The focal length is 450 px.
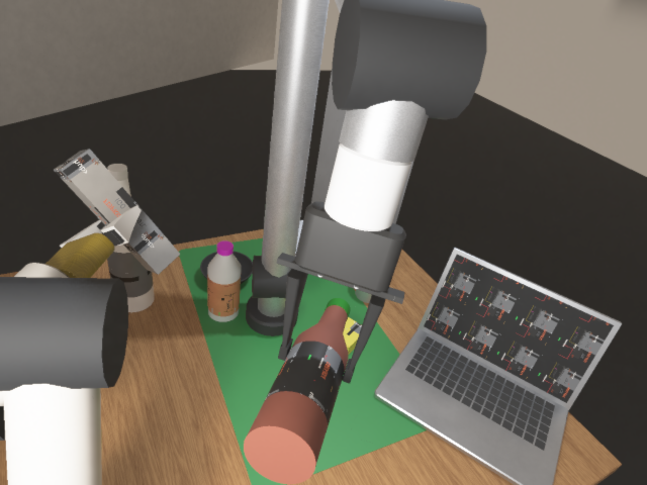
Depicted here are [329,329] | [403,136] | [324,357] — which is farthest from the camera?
[329,329]

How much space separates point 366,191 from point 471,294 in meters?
0.63

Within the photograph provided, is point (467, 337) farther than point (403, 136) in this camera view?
Yes

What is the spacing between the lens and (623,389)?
2.06 meters

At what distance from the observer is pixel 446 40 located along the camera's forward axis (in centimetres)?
29.6

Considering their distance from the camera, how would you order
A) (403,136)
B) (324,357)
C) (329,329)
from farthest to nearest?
(329,329)
(324,357)
(403,136)

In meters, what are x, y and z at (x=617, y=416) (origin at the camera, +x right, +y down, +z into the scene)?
(1.259, 0.748, 1.926)

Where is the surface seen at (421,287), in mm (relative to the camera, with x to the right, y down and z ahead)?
(237, 109, 1093)

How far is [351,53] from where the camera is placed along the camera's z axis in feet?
1.00

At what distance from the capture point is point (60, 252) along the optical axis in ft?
1.79

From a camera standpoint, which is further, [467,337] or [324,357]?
[467,337]

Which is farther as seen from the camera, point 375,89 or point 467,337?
point 467,337

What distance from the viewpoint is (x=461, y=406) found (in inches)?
31.96

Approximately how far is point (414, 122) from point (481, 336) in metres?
0.68

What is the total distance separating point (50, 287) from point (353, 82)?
11.32 inches

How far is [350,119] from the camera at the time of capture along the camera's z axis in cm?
33.8

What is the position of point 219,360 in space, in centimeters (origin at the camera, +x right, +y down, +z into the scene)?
(-19.2, 21.8, 83.1)

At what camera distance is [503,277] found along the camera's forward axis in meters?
0.86

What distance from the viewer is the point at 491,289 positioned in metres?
0.88

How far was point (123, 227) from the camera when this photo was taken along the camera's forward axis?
0.55 m

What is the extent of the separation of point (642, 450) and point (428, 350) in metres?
1.53

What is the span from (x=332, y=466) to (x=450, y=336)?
37.1 cm

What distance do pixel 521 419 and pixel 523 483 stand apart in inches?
4.80
